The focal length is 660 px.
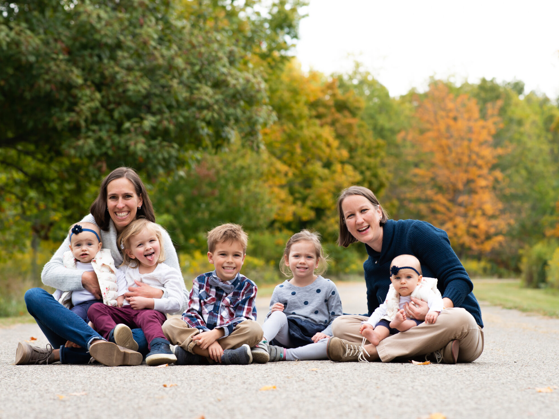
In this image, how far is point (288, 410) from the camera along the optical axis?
119 inches

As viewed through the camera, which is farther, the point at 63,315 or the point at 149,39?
the point at 149,39

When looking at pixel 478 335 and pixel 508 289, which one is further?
pixel 508 289

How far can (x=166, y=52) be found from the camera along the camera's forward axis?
11196mm

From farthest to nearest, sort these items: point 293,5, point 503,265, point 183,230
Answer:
point 503,265 → point 293,5 → point 183,230

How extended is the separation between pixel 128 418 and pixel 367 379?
159 centimetres

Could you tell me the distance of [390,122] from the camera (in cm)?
5063

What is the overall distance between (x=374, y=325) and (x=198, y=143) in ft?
25.8

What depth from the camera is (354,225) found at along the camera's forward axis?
5.26 metres

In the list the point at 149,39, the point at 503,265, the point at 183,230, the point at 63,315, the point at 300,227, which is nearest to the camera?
the point at 63,315

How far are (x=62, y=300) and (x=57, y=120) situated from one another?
6.28 metres

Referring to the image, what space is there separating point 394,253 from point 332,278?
29742 mm

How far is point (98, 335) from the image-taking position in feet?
15.8

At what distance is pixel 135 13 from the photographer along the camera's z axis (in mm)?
11240

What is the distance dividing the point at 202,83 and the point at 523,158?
38.0 meters

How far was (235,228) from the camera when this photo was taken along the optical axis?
5210 millimetres

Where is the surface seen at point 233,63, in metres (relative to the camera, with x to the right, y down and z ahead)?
(-0.90, -2.89, 12.92)

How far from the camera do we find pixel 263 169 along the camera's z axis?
24.4m

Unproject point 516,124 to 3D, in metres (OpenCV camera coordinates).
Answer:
(16.74, -5.99, 47.30)

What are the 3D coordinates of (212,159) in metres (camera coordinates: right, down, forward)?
(-2.26, -1.70, 22.18)

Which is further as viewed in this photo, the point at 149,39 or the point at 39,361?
the point at 149,39

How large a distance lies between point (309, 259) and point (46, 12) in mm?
7942

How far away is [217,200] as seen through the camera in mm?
22609
